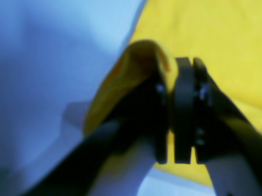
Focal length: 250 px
Determine whether the spot at pixel (18, 128) is positioned at a distance of less than 0.1 m from the camera. -> No.
Determine whether the spot at pixel (69, 33) is positioned at a distance of less than 0.09 m from the camera. -> No.
Determine whether the spot at pixel (110, 163) is positioned at a distance of less than 0.1 m from the camera. -> Yes.
Determine whether the spot at pixel (254, 31) is positioned at a distance of less than 0.3 m from the camera. -> Yes.
Determine whether the spot at pixel (252, 89) is positioned at a distance of less than 0.4 m from the camera. -> Yes.
